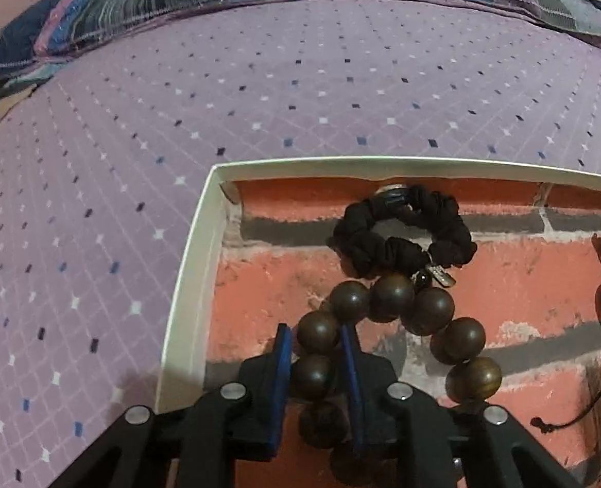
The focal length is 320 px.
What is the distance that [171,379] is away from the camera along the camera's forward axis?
10.6cm

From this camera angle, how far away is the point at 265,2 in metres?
0.56

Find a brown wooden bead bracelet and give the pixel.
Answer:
[415, 307]

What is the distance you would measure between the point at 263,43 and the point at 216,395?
0.43 m

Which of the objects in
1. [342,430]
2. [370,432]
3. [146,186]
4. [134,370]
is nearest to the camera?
[370,432]

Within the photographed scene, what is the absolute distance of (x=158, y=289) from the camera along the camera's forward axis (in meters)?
0.16

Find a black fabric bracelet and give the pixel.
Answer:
(402, 231)

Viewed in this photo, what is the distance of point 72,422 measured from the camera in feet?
0.39

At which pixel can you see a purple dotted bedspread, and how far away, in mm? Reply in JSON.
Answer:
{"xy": [261, 81], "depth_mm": 290}

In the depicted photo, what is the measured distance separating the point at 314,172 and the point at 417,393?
0.403 ft

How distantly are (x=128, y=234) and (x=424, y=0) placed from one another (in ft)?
2.48

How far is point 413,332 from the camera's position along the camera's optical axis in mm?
135

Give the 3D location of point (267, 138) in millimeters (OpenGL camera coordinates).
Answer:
(-25, 79, -228)

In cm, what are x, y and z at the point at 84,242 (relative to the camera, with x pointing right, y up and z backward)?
(-15.7, 0.1, -19.2)

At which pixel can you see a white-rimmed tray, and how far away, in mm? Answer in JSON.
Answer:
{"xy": [189, 260], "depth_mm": 132}

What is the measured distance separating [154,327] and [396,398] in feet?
0.42

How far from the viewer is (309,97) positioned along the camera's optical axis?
259mm

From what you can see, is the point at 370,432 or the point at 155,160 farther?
the point at 155,160

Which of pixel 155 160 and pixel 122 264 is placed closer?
pixel 122 264

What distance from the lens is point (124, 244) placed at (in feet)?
0.61

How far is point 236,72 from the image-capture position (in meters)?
0.31
